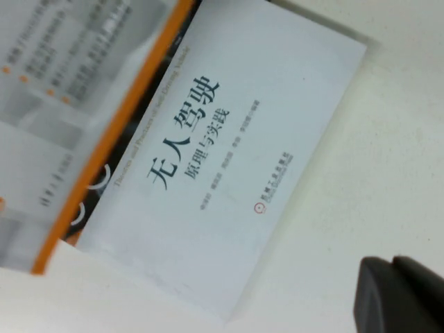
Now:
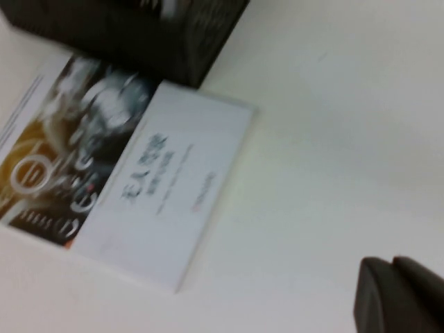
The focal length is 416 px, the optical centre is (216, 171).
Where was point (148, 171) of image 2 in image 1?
[189, 139]
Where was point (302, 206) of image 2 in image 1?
[424, 219]
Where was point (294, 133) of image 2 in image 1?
[431, 91]
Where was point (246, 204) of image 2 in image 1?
[335, 205]
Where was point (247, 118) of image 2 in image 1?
[356, 60]
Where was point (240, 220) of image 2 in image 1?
[322, 229]
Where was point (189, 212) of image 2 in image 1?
[246, 213]
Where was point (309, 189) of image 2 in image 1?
[440, 193]
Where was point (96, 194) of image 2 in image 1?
[111, 167]
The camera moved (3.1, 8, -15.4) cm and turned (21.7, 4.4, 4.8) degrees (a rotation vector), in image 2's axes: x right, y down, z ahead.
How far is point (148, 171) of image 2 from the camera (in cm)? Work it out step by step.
In image 1: (189, 139)
Lens distortion: small
Corrected for the turn = (189, 139) rotated by (-21.7, -4.4, -4.8) degrees = (159, 305)
Shift in y = 305 − 171 = 134 px
Pixels from centre = 305 − 171 = 134 px
Depth = (focal length × move down − pixels from centre × move ahead) / shift = (416 × 8 − 134 × (-15.4)) / 134 = (3328 − (-2063.6)) / 134 = 5391.6 / 134 = 40.2 cm
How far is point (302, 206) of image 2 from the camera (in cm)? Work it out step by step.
In image 1: (424, 219)
Lens distortion: small
Corrected for the turn = (424, 219) rotated by (-21.7, -4.4, -4.8) degrees = (417, 370)
Shift in y = 370 − 206 = 164 px
Pixels from centre = 370 − 171 = 199 px
Depth = (focal length × move down − pixels from centre × move ahead) / shift = (416 × 8 − 199 × (-15.4)) / 164 = (3328 − (-3064.6)) / 164 = 6392.6 / 164 = 39.0 cm
